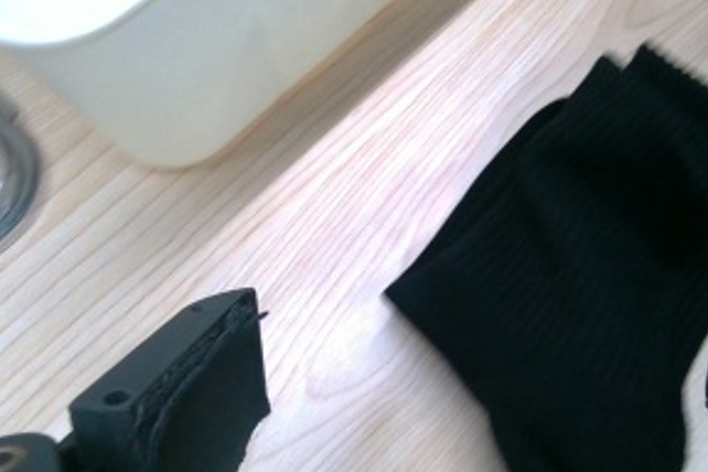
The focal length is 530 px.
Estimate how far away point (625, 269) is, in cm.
16.7
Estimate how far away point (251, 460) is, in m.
0.17
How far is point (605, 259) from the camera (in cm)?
16.4
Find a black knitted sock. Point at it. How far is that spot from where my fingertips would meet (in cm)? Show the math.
Where the fingertips would meet: at (476, 313), depth ≈ 11.2 cm
Black knitted sock: at (655, 185), depth ≈ 16.7 cm
Forward = object depth − fingertip depth = 16.7 − 11.2 = 5.5 cm
Right of the fingertips ≈ 6.2 cm
Down from the fingertips ≈ -3.7 cm
Total distance = √(forward² + right² + down²) = √(5.5² + 6.2² + (-3.7)²) = 9.1 cm
